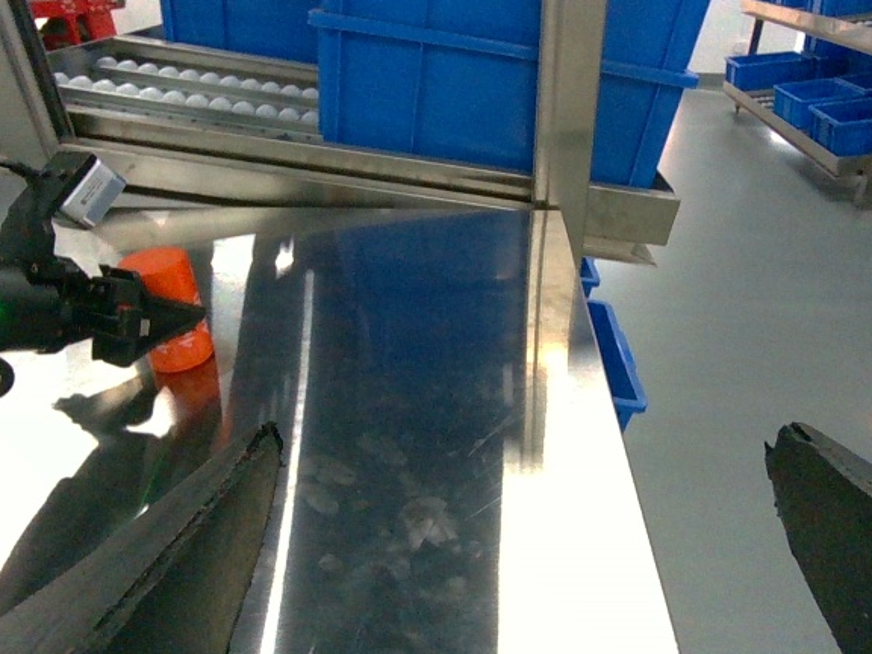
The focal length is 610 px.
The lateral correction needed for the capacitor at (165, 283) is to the left.
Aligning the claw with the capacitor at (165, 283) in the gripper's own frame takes 22 cm left and 12 cm down.
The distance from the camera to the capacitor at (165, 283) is 41 cm.
